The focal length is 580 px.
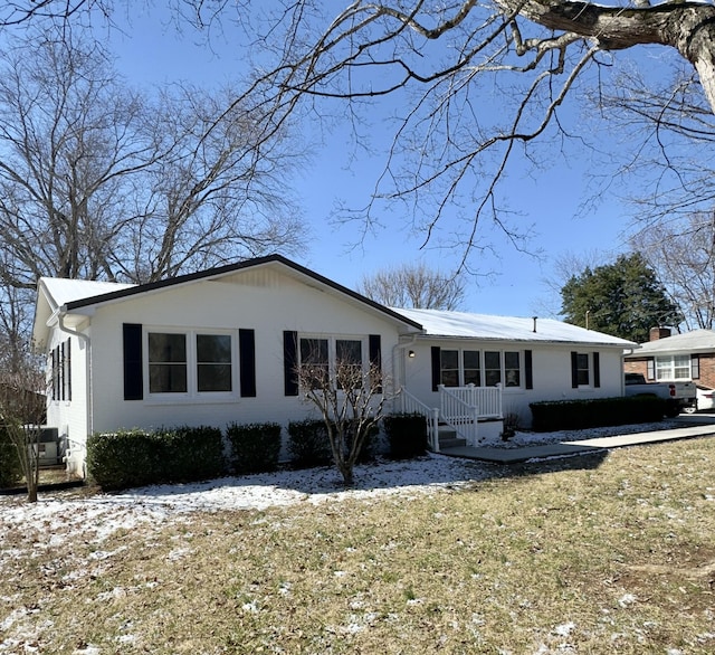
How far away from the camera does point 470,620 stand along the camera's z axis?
14.0 ft

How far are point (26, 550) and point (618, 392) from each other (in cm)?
2010

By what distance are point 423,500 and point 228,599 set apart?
4099 millimetres

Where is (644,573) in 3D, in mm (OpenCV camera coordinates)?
(2516, 2163, 5125)

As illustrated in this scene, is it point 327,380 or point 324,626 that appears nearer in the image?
point 324,626

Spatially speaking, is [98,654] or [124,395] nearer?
[98,654]

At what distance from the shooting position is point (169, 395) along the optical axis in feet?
35.7

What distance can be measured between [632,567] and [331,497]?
442cm

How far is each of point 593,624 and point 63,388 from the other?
40.3 ft

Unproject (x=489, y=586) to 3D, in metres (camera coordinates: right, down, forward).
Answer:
(1.11, 2.18, 4.91)

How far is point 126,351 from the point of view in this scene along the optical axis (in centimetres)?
1034

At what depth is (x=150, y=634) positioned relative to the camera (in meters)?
4.20

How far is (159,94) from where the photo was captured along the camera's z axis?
12.6m

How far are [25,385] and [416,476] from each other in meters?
6.85

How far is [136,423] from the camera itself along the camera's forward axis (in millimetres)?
10430

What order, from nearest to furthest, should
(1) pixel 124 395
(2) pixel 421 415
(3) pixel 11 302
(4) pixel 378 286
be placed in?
(1) pixel 124 395, (2) pixel 421 415, (3) pixel 11 302, (4) pixel 378 286

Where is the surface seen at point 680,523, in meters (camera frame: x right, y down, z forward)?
(3.72, 2.25, 6.71)

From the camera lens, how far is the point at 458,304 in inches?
1496

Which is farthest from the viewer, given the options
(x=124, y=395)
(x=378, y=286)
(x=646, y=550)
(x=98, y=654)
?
(x=378, y=286)

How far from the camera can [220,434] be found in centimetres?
1048

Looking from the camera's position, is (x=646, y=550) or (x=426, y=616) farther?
(x=646, y=550)

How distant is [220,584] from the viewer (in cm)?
512

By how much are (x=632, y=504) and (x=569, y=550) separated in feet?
7.94
